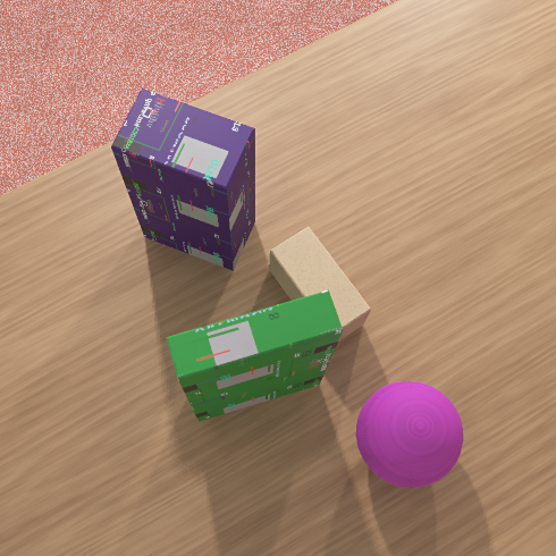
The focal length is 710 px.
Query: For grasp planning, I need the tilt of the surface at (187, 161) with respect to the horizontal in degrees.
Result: 0 degrees
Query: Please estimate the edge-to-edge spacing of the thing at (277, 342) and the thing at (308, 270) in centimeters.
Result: 1.1 centimeters
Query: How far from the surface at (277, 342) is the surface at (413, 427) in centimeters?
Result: 9.8 centimeters
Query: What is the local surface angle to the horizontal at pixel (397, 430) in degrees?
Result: 23 degrees
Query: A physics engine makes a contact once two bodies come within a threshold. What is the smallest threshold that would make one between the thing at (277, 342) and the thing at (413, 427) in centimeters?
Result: 2.7 centimeters
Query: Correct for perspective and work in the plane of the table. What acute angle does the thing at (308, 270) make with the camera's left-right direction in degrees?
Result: 56 degrees
